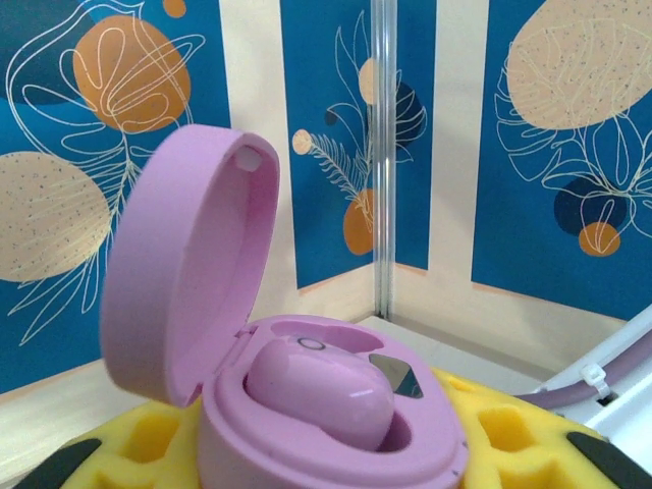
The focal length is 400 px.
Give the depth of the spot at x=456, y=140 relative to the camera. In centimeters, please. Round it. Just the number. 84
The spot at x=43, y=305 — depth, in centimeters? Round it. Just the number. 55
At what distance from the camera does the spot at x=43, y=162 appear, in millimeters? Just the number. 527
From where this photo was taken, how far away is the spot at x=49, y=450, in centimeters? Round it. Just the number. 59
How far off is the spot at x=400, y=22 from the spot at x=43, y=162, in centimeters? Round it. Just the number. 75
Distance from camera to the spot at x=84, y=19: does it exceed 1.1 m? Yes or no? no
